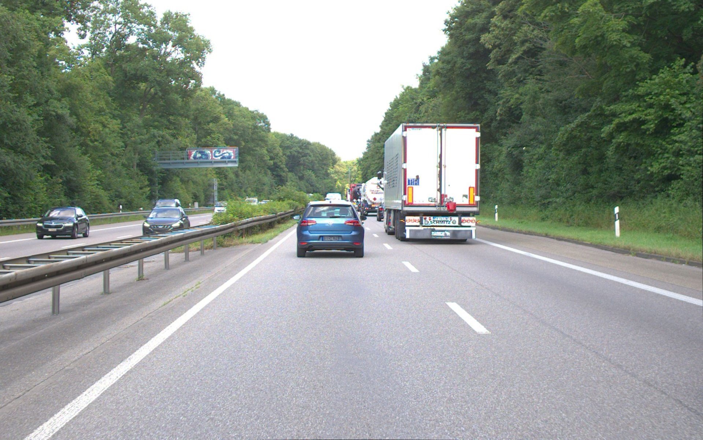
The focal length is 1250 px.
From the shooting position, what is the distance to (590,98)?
59358mm

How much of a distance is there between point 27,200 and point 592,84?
35.5m

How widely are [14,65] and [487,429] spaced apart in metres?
63.0

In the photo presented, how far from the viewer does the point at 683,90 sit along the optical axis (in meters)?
43.7

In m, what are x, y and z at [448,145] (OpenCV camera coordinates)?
(3.24, -2.27, 40.91)

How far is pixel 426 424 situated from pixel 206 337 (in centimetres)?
551

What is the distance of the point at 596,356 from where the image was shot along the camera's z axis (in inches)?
475

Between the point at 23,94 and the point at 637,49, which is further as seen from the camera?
the point at 23,94

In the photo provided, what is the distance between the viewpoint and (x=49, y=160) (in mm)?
71845

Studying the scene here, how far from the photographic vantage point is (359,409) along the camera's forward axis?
9.11 meters

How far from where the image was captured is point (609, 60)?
54.3m

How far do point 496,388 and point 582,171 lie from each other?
53.6 metres

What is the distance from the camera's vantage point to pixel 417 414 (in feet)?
29.1

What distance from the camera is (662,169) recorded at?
4471 cm

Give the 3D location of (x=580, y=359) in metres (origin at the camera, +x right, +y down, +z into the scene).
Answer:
(2.18, 1.35, 11.85)

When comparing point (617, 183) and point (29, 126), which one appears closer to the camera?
point (617, 183)

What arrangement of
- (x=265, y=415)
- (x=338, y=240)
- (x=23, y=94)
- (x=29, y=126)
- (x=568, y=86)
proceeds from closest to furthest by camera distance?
(x=265, y=415)
(x=338, y=240)
(x=568, y=86)
(x=23, y=94)
(x=29, y=126)

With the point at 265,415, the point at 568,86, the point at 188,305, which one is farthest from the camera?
the point at 568,86

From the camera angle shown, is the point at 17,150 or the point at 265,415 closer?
the point at 265,415

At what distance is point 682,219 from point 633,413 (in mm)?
33321

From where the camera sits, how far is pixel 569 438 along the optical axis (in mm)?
8012

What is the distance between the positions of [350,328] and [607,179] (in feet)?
141

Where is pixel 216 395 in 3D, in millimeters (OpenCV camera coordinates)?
(-1013, 1368, 9590)
